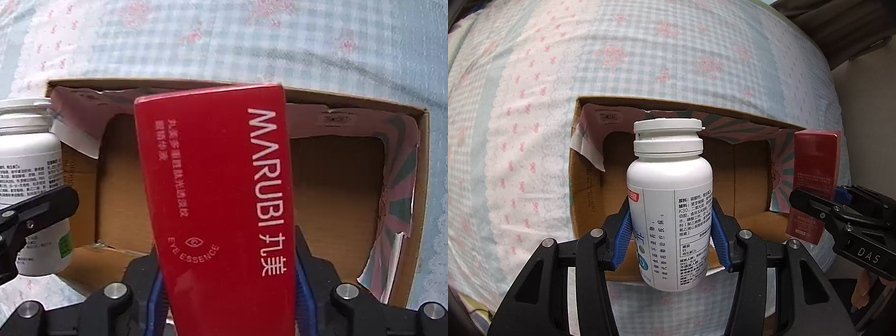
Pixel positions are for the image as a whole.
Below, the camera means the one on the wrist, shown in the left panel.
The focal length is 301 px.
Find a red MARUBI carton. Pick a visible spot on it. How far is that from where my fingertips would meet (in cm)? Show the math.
Where the fingertips would meet: pixel (231, 242), depth ≈ 12.9 cm
Red MARUBI carton: pixel (223, 216), depth ≈ 8.1 cm
Ahead = object depth − fingertip depth = 8.1 − 12.9 = -4.8 cm
Right of the fingertips ≈ -0.3 cm
Down from the fingertips ≈ -2.1 cm
Straight-line distance = √(ahead² + right² + down²) = √((-4.8)² + (-0.3)² + (-2.1)²) = 5.2 cm
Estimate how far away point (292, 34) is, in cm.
28.3
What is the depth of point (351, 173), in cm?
26.1
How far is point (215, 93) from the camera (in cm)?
7.7
